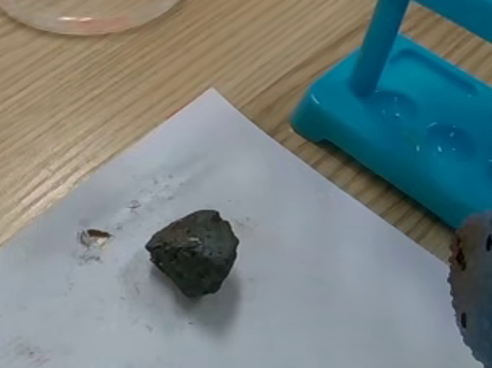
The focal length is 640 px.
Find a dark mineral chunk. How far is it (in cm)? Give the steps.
Pixel: (194, 249)
Opposite edges: (170, 278), (226, 222)
Apparent size = sqrt((226 - 170)^2 + (278 - 222)^2) = 79 px
Actual size ≈ 2.3 cm
Depth = focal length * actual size / apparent size = 640 * 2.3 / 79 = 18.6 cm
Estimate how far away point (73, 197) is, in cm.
20.8
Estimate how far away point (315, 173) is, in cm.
21.6
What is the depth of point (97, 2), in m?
0.27
